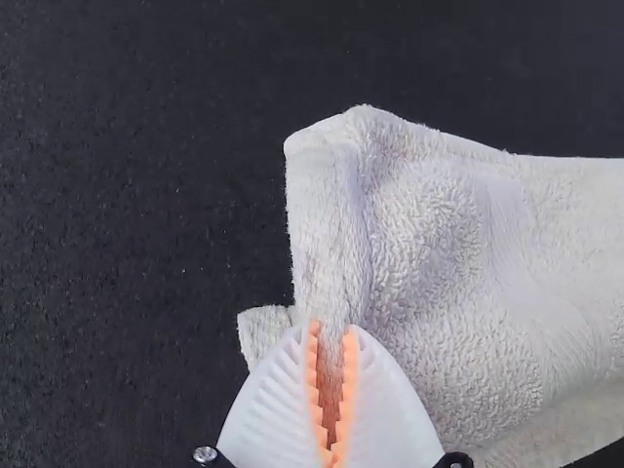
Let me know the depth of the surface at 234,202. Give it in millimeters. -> The depth is 179 millimeters.
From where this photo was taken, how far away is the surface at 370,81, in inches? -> Depth: 7.8 inches.
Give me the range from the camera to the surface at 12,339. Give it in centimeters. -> Roughly 15.4 centimeters from the viewpoint.
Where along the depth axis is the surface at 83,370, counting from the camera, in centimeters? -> The depth is 15.7 centimeters.
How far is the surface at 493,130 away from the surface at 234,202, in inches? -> I get 4.1 inches.
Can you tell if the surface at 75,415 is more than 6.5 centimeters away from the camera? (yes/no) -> yes
